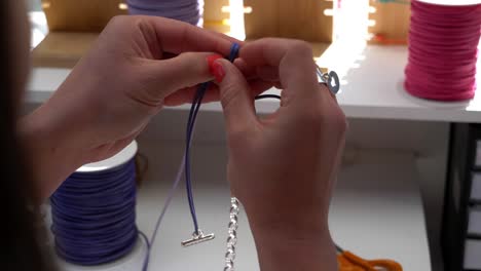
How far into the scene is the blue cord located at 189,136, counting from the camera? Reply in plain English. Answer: I'd estimate 769 millimetres.
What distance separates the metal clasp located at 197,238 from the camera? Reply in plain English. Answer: 763 millimetres, roughly.
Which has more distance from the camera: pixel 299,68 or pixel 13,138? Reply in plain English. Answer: Pixel 299,68, by depth.
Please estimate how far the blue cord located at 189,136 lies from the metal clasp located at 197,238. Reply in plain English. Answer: I get 66 millimetres.
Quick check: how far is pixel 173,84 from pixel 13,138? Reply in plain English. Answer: Approximately 292 millimetres.
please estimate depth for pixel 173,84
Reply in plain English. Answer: The camera is 736 millimetres from pixel 173,84.
